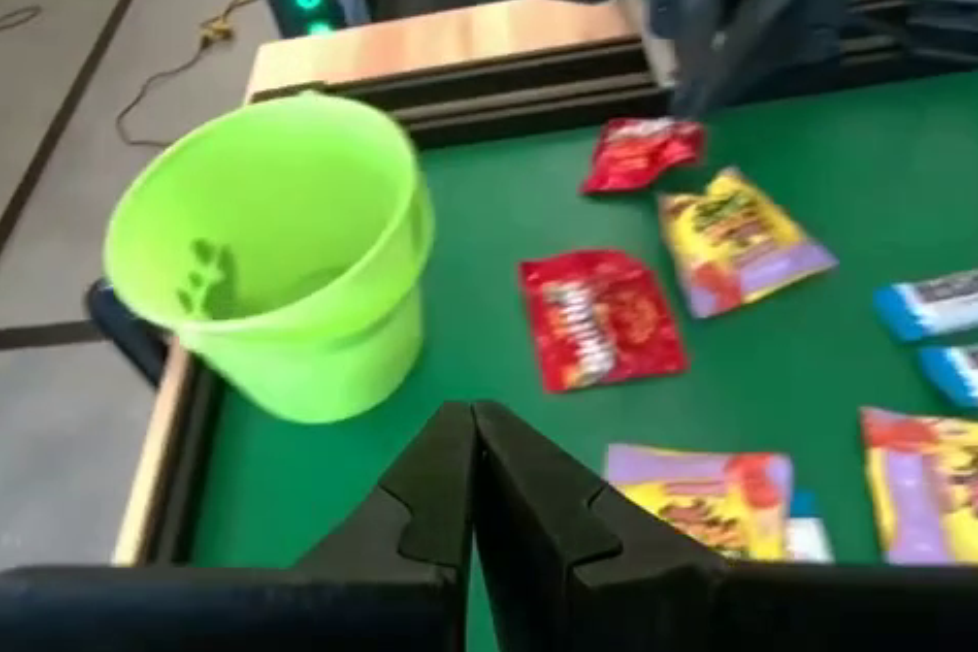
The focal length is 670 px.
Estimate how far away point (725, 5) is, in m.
0.241
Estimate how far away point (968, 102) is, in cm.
39.7
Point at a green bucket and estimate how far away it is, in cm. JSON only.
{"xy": [271, 240], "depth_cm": 38.3}
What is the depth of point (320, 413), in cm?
35.1
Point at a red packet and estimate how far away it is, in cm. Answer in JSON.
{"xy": [597, 304], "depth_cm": 35.7}
